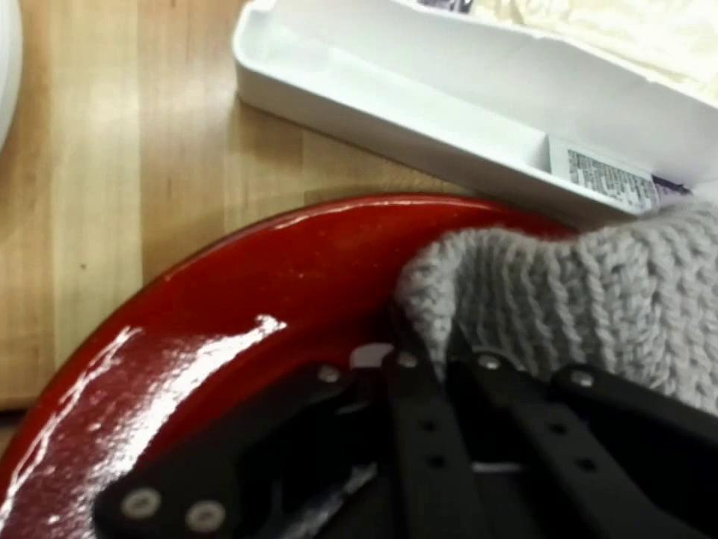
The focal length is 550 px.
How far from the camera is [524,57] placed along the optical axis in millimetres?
159

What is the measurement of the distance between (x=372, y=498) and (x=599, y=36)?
0.601ft

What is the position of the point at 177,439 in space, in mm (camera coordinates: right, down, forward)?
(-52, 49, 153)

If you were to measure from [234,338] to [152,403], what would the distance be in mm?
28

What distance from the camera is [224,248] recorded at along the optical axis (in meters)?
0.152

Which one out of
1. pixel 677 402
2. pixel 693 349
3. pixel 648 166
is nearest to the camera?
pixel 677 402

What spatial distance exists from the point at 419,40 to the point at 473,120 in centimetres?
3.9

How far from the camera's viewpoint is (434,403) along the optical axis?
102 mm

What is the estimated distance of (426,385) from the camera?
0.370ft

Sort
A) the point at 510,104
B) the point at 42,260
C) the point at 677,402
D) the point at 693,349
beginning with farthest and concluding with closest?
1. the point at 510,104
2. the point at 42,260
3. the point at 693,349
4. the point at 677,402

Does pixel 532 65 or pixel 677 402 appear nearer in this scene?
pixel 677 402

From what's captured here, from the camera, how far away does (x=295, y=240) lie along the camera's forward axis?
0.515 ft

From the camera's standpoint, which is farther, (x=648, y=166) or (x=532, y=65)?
(x=648, y=166)

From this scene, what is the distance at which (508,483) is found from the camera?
92 millimetres

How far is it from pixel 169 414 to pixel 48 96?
4.05 inches

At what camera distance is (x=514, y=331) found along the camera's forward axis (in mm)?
144

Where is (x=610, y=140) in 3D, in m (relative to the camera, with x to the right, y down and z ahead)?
(0.085, -0.044, 0.193)

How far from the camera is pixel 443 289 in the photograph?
151mm

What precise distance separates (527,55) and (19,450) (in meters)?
0.173

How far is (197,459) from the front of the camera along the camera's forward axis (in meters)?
0.090

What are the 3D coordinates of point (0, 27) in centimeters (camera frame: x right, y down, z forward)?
(-9.4, -6.3, 13.7)

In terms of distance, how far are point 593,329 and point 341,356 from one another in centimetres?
7.0

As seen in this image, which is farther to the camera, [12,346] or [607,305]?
[12,346]
